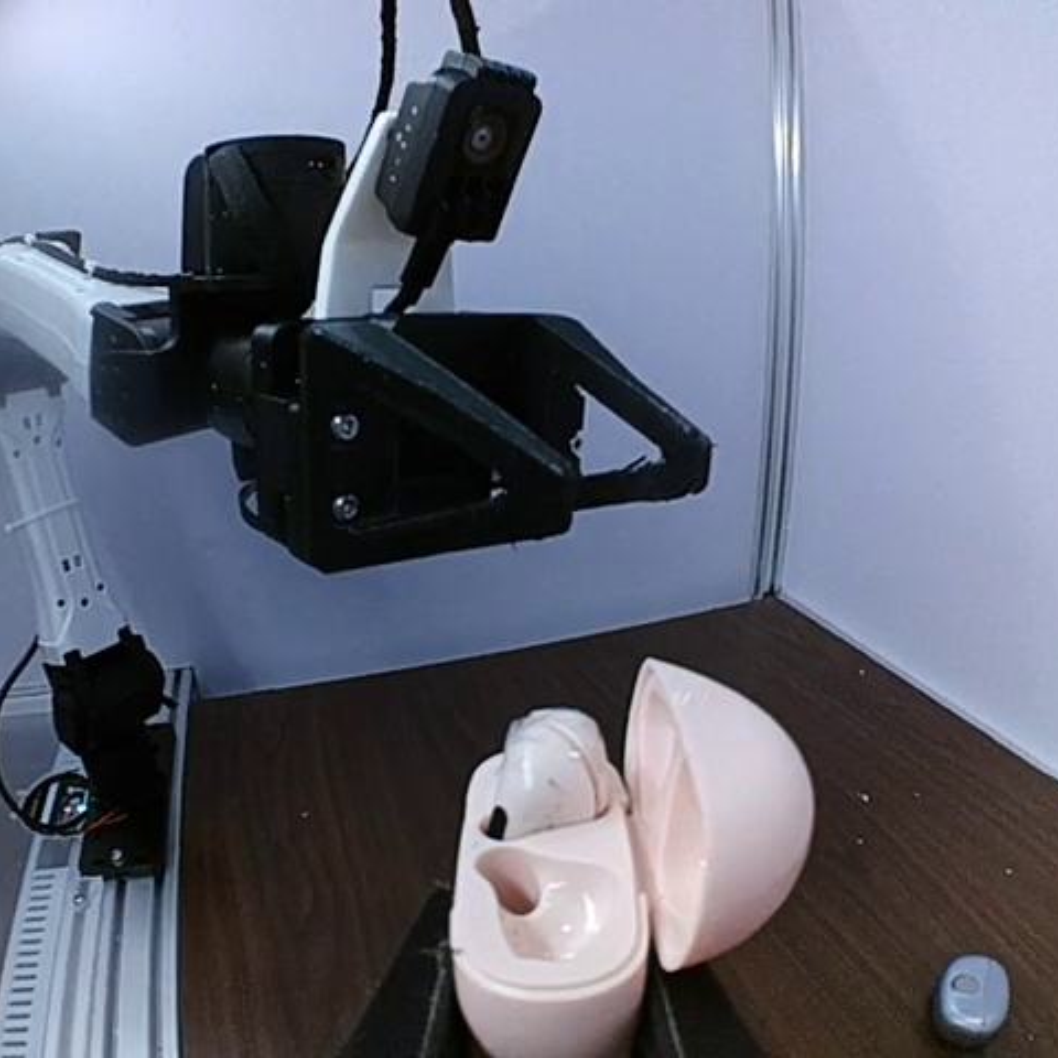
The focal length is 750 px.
Do you know how wide the earbud at pixel <556, 772> is? Reply in plain English.
It measures about 1.3cm.
Measure the earbud at pixel <556, 772> to the charging case at pixel <560, 913>, straight line. Reply in plain English.
roughly 1.8cm
